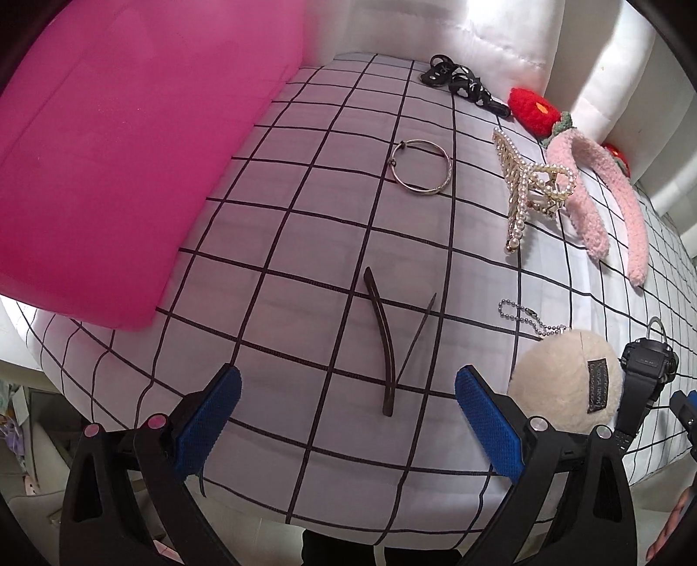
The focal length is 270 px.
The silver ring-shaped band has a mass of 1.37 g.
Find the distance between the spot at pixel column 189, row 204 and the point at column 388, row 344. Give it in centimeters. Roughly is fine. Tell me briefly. Close to 14 cm.
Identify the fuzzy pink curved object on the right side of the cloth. It is a fuzzy pink headband.
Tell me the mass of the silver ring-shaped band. The silver ring-shaped band has a mass of 1.37 g.
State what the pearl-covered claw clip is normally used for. Holding hair in place
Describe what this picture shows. A gripper with blue pads reaches over a white cloth with a black grid pattern, where hair accessories, a silver ring-shaped band, a fluffy keychain, a black watch and a large pink object are laid out.
